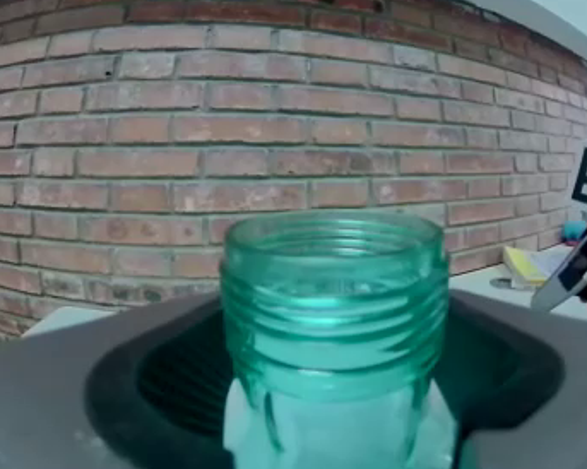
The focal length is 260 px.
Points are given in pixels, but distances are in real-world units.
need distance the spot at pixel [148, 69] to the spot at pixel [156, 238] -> Around 306mm.
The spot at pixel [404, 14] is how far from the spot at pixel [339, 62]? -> Around 218mm.
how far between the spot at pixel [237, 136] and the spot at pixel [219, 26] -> Around 219mm.
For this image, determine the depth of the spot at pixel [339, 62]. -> Around 417mm.
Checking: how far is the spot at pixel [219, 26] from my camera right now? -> Around 379mm.
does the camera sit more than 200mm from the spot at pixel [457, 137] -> Yes.
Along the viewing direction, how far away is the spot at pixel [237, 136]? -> Around 430mm.
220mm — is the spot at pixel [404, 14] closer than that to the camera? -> No.
